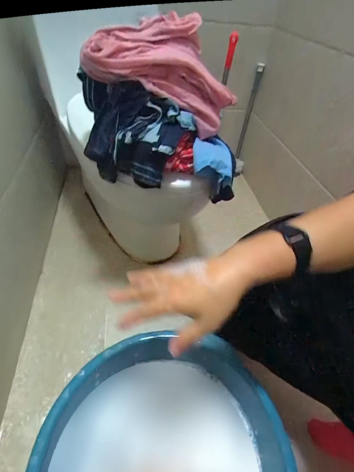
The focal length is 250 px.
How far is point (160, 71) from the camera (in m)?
0.426
